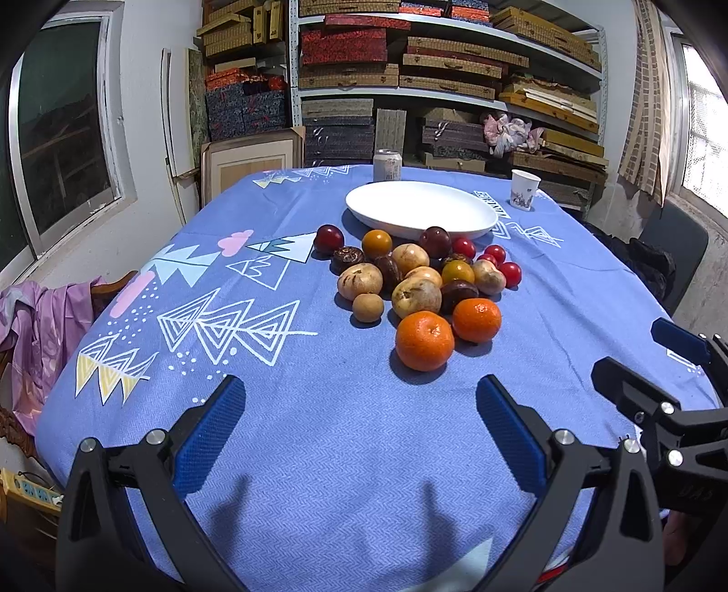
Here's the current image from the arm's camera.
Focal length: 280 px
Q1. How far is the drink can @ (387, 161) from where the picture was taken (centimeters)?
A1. 55.6 cm

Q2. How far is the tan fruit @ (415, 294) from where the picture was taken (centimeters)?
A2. 24.5 cm

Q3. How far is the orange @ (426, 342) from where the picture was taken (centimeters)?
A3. 20.0 cm

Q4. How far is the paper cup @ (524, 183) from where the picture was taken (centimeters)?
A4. 50.3 cm

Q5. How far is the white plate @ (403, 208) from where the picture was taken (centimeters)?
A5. 48.4 cm

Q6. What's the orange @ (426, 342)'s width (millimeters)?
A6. 46 mm

